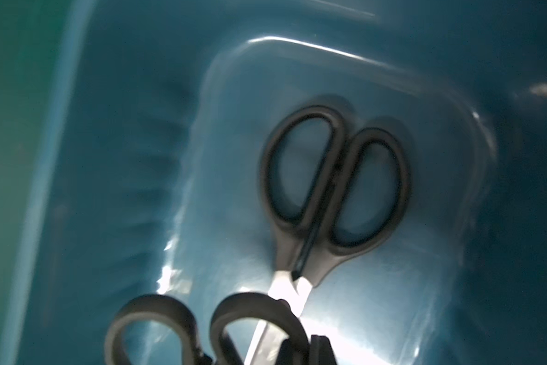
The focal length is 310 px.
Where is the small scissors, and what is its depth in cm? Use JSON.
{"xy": [311, 252], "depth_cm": 14.4}
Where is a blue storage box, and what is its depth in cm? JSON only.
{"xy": [236, 16], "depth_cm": 12.9}
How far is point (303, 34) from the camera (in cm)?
13.9
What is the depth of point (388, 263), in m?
0.143
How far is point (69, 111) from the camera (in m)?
0.097
